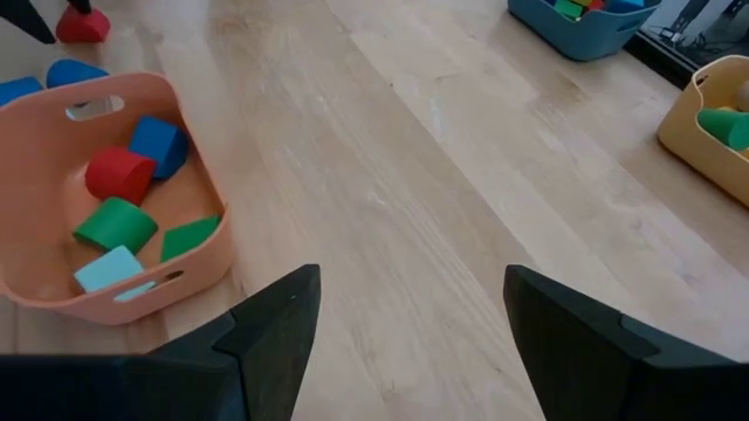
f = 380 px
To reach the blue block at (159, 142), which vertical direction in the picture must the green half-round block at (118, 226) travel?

up

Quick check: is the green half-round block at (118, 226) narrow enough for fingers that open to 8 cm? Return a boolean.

true

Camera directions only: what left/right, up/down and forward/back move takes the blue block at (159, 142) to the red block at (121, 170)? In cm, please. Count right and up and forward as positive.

(-1.3, -2.2, -2.1)

